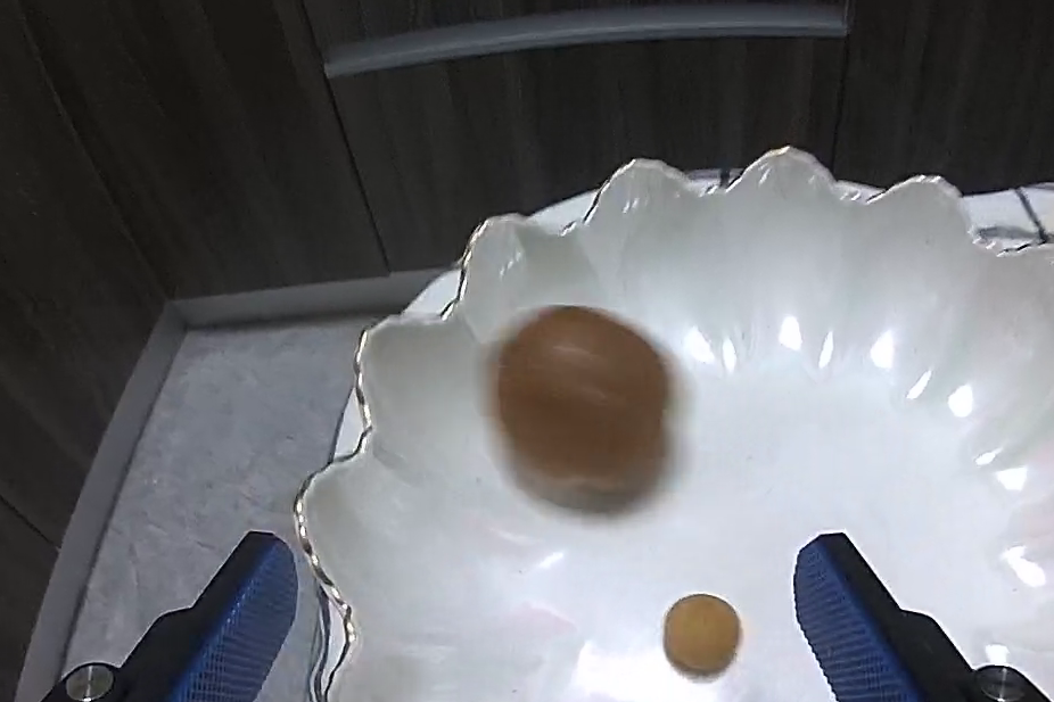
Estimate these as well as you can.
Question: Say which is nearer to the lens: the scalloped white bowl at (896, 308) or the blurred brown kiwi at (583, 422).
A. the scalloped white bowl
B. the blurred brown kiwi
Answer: B

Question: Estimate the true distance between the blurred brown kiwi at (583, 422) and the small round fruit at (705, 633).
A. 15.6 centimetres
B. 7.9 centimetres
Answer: B

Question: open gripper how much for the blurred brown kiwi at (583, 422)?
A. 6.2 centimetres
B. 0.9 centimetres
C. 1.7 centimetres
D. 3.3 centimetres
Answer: A

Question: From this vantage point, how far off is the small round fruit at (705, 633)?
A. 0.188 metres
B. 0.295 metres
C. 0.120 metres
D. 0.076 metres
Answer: A

